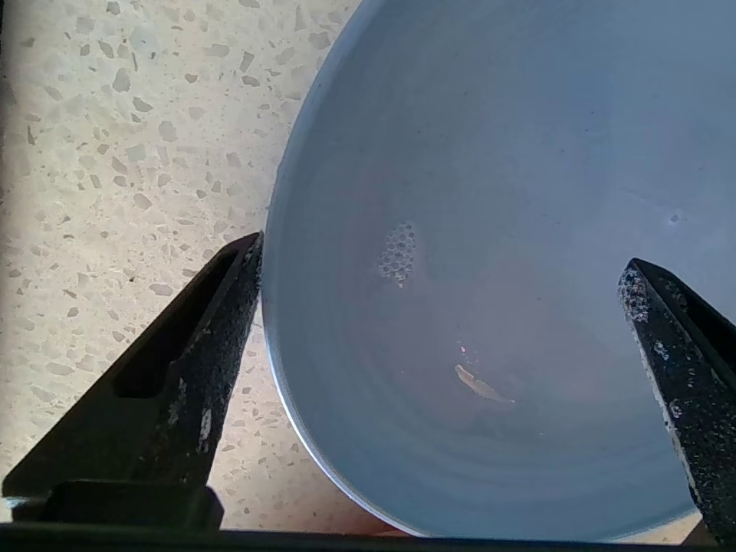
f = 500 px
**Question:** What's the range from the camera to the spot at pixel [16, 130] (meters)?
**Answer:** 0.113 meters

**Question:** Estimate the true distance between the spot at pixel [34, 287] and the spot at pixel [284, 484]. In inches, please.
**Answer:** 3.9 inches

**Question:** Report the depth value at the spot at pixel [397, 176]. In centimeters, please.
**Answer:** 12.1 centimeters

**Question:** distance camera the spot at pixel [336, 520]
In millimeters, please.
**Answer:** 184 millimeters

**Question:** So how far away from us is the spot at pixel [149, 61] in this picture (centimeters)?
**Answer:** 11.0 centimeters

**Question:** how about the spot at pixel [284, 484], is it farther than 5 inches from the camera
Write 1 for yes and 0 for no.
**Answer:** 1

